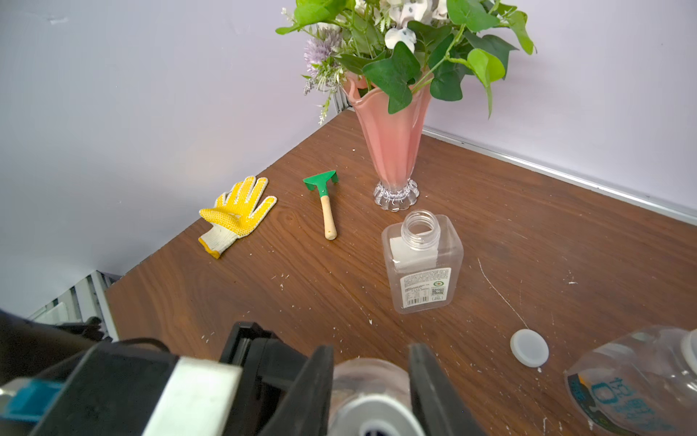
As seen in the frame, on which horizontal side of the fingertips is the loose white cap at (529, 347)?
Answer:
right
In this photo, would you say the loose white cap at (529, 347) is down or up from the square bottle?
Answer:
down
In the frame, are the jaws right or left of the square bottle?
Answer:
left
